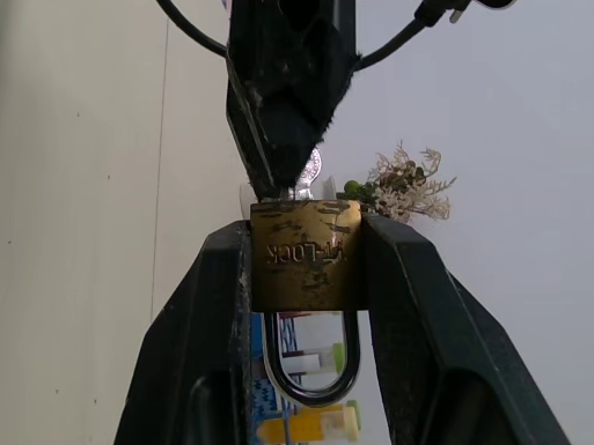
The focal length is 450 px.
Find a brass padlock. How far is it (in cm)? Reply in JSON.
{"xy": [308, 251], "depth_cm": 9.4}
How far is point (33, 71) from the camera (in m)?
0.248
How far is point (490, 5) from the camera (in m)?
0.142
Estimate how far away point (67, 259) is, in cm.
24.9
